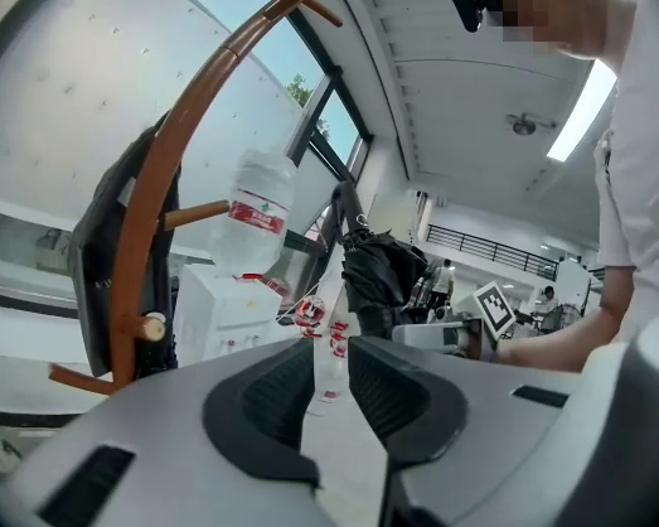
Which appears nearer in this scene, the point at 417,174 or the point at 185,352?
the point at 185,352

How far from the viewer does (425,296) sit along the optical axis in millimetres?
3627

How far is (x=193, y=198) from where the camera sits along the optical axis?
2.740 ft

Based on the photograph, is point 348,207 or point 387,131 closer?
point 348,207

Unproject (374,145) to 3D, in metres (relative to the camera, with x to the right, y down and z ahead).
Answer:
(0.515, -1.331, 1.886)

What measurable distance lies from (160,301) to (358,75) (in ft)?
6.432

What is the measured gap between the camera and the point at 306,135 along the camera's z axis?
3.870ft

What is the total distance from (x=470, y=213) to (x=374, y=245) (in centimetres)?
586.4

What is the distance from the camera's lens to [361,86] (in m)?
1.279

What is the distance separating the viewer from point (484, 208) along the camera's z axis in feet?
8.678

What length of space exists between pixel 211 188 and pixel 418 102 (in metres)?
2.068

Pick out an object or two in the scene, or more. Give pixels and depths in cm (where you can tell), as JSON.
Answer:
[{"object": "umbrella", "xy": [371, 271], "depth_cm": 20.5}, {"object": "rack", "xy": [170, 165], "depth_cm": 13.7}, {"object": "dark garment", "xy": [100, 241]}]

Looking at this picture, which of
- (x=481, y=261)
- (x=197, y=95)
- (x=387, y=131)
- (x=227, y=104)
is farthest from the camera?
(x=481, y=261)

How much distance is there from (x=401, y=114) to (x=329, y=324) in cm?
223.7

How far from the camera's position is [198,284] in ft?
1.809

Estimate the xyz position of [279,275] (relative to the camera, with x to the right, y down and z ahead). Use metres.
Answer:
(-0.521, 0.128, 1.942)

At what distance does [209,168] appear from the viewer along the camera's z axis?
841 mm

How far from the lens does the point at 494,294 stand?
0.210m
